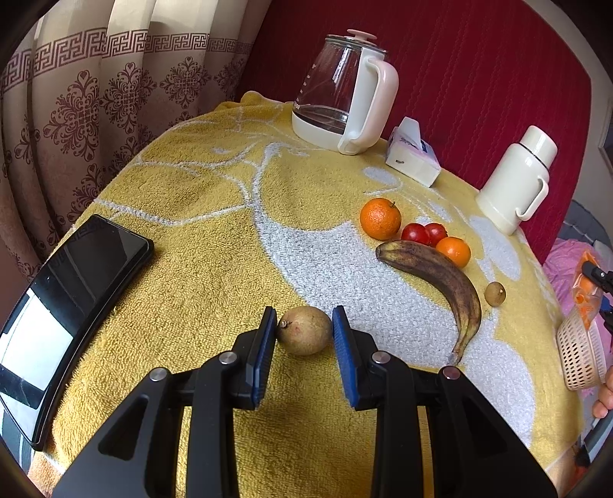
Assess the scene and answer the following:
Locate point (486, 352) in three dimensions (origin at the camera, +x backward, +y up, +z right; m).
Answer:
(-0.154, -0.092, 0.169)

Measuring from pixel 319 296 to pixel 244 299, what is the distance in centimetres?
5.0

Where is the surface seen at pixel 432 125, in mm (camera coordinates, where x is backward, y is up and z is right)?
(-709, 490, 493)

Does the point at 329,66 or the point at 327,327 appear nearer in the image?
the point at 327,327

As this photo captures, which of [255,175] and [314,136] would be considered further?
[314,136]

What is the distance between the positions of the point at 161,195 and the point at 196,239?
65mm

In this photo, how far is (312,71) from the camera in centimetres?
28.4

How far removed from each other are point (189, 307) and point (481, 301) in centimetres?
26.9

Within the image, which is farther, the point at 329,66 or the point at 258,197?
the point at 329,66

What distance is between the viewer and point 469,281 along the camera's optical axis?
0.173m

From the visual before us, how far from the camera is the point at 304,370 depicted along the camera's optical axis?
0.119 m

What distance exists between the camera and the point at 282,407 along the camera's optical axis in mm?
100

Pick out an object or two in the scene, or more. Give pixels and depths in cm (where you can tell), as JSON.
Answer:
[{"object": "dark banana", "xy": [441, 276], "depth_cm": 18.0}, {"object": "dark phone", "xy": [77, 291]}, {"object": "glass kettle", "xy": [341, 104]}, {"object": "round brown fruit", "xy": [305, 330], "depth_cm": 10.8}, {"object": "tissue pack", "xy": [412, 157], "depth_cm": 33.7}, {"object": "small brown fruit", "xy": [495, 294], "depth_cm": 18.8}]

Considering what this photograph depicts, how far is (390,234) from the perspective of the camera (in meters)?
0.204

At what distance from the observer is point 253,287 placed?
0.148m

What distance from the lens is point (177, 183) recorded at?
0.626 ft

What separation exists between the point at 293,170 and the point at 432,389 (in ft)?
0.785

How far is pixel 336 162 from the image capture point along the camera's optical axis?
301 mm
